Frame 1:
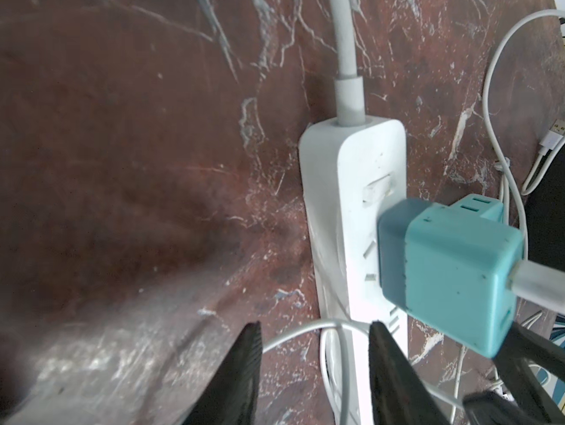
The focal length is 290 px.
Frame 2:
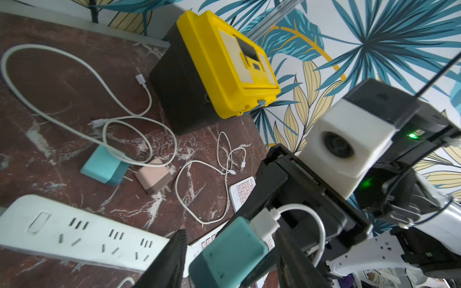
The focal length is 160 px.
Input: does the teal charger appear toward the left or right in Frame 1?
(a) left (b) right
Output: b
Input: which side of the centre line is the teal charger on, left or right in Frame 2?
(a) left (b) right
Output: a
